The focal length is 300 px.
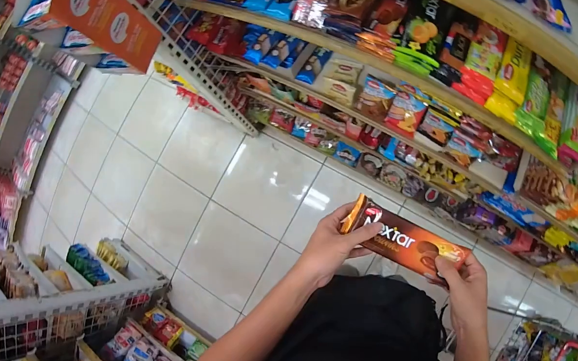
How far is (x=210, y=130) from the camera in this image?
1464mm

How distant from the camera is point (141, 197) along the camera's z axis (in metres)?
1.45

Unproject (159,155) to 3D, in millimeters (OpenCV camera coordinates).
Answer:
(-678, -132, 1470)

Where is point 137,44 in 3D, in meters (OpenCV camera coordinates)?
(-0.301, -0.263, 0.488)

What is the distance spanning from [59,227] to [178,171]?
1004 millimetres

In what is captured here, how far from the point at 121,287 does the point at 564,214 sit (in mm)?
1465

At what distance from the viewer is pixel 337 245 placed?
0.37 meters

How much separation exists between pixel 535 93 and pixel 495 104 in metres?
0.08

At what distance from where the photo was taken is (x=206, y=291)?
4.387ft

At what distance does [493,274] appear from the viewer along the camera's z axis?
1.07 meters

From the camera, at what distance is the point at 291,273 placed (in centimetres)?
36.6

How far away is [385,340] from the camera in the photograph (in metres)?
0.37

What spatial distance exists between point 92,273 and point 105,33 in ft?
3.39

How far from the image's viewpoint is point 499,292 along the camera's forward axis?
105.4cm

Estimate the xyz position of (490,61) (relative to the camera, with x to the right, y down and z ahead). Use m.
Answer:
(0.290, -0.181, 0.345)

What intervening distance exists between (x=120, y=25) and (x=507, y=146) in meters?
0.87

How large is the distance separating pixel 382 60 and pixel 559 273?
44.83 inches

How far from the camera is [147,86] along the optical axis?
5.142 feet
